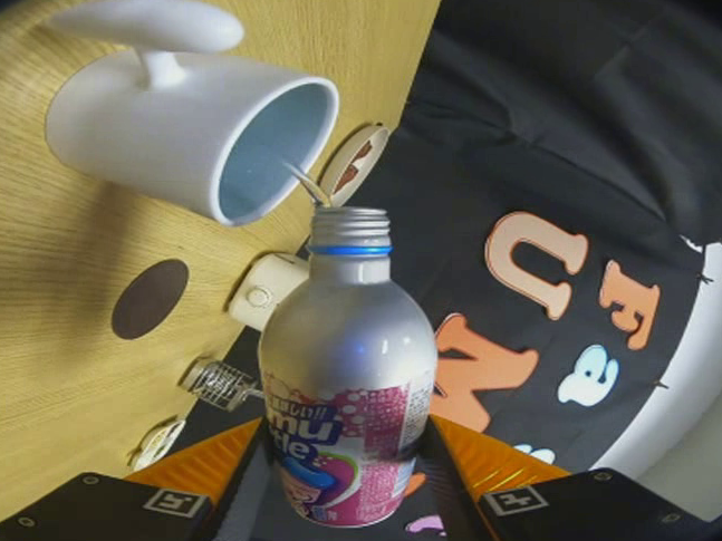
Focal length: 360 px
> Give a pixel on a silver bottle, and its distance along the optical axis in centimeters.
(347, 346), 10 centimetres
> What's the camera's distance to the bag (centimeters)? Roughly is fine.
I don't see the bag anywhere in the frame.
